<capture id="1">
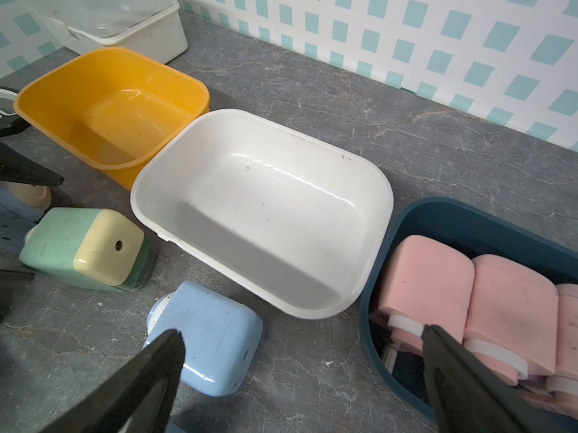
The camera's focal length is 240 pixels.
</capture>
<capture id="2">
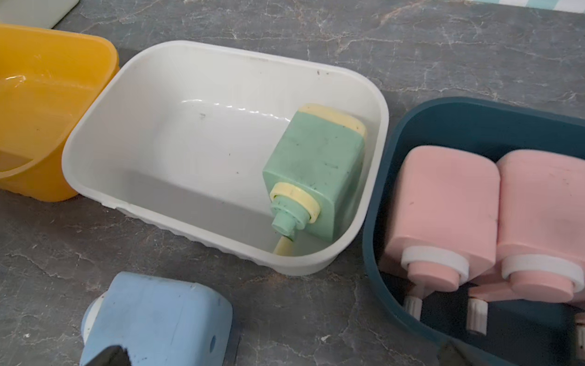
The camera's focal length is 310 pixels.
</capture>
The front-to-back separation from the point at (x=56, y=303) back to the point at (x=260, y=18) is 16.8 cm.
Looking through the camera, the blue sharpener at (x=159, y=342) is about 15.8 cm away.
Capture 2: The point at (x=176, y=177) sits 30.4 cm from the camera.
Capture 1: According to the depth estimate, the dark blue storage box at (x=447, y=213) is 23.1 cm from the camera.
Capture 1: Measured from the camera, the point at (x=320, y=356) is 22.8 cm away.
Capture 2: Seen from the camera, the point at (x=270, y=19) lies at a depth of 41.8 cm.
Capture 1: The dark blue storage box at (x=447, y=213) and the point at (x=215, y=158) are 29.1 cm apart.
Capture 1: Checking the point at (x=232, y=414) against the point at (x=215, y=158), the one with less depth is the point at (x=232, y=414).
